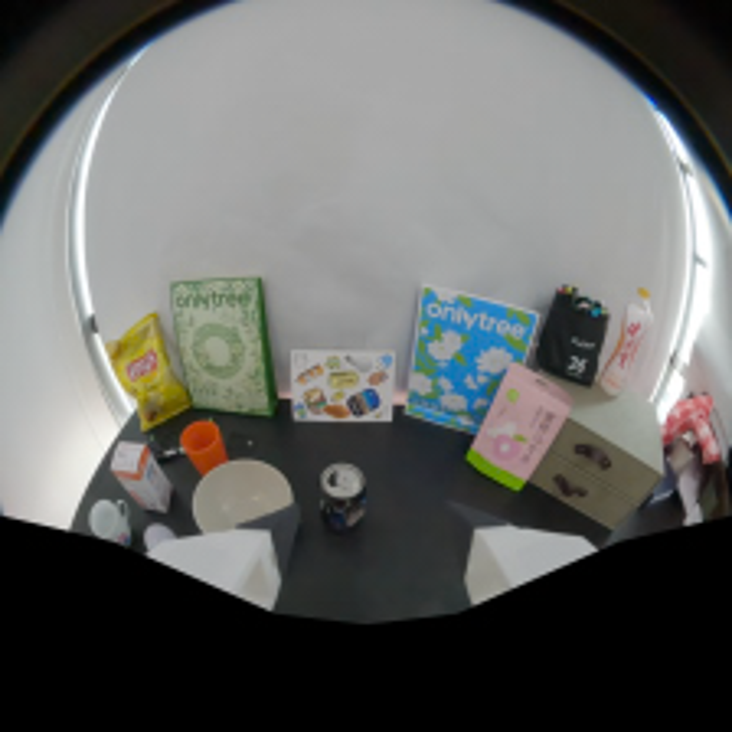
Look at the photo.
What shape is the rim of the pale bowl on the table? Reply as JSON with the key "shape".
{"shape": "round"}
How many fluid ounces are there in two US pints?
Two US pints contain 32 US fluid ounces.
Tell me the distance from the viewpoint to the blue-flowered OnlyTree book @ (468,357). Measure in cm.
48.8 centimeters.
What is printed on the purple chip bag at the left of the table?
The bag is yellow, with a red logo.
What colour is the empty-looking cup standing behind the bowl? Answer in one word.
Orange
